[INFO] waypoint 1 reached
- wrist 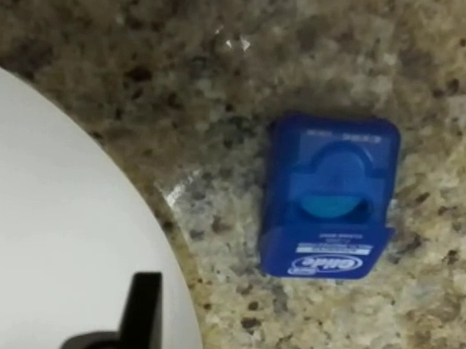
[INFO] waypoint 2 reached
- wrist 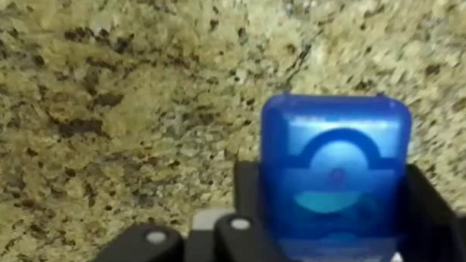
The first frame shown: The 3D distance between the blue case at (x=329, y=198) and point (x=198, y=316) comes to 6.8 centimetres.
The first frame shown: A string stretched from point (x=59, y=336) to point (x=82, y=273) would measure 2.7 centimetres.
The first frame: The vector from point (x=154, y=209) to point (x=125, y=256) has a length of 2.1 centimetres.
